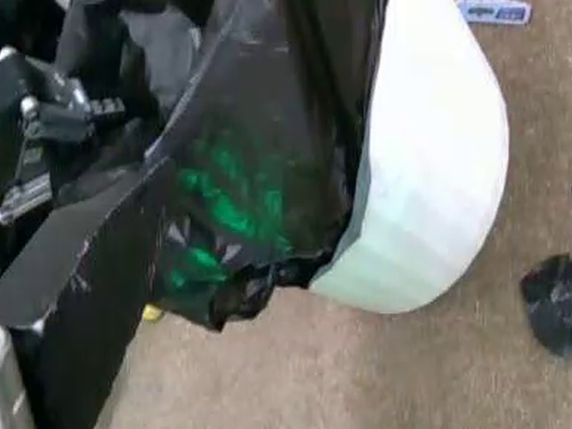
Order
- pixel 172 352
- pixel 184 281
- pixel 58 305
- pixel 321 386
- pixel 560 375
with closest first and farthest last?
pixel 58 305
pixel 184 281
pixel 560 375
pixel 321 386
pixel 172 352

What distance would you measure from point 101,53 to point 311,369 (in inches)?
11.34

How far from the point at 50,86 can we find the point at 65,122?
0.064ft

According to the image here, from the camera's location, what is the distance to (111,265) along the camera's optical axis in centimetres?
9.4

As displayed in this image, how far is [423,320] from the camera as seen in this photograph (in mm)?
431

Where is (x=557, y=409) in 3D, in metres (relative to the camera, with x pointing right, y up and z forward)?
(0.200, -0.107, 0.342)

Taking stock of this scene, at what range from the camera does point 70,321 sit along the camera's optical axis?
8.1 cm

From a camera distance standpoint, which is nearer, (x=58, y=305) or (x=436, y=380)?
(x=58, y=305)

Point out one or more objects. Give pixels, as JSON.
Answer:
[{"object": "garbage bag", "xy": [259, 56]}, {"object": "white trash bin", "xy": [429, 176]}]

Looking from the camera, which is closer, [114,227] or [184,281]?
[114,227]

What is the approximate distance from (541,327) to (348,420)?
0.178 meters

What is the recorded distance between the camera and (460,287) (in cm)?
42.0

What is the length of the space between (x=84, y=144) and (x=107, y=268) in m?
0.256

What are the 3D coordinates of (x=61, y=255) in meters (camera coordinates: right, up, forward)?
(-0.038, -0.005, 0.086)

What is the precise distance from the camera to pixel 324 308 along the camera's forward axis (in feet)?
1.650

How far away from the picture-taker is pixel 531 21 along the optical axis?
1.501ft

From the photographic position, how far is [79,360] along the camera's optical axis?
8.4 centimetres

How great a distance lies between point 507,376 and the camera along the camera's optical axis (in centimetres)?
37.1
